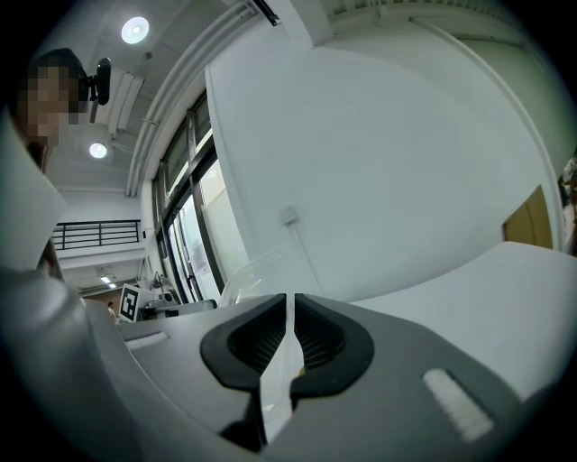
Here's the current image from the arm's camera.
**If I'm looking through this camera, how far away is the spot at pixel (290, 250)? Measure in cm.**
74.0 centimeters

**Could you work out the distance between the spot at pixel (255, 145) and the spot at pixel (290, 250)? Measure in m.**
0.723 meters

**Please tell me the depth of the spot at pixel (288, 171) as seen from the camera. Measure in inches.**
28.7 inches

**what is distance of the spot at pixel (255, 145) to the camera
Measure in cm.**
82.4 centimeters

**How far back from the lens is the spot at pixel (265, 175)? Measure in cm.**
79.5 centimeters

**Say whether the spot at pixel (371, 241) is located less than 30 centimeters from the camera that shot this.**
no

